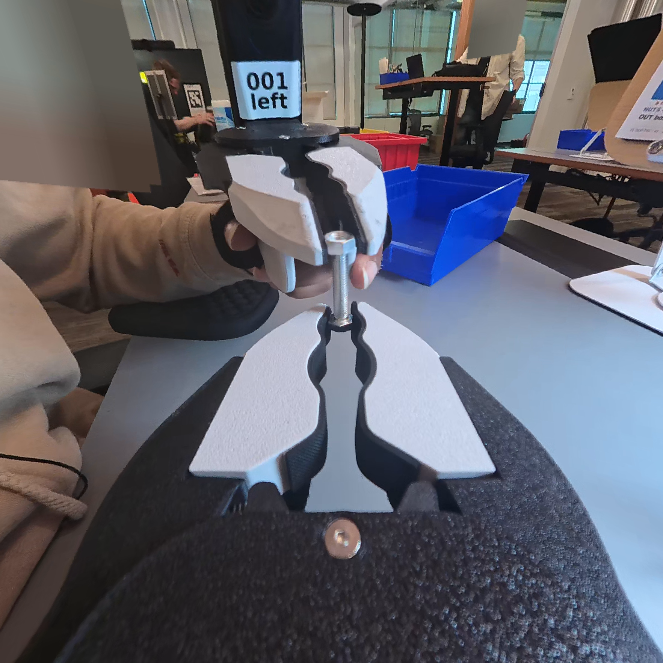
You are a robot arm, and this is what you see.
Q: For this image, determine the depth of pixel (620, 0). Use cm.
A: 341.7 centimeters
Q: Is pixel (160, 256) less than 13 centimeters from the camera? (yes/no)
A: no
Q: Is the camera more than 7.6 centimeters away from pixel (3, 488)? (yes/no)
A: yes
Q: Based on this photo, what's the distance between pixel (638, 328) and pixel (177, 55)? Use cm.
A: 679.6 centimeters
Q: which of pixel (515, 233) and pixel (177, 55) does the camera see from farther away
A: pixel (177, 55)
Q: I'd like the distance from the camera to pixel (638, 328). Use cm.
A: 31.1 centimeters
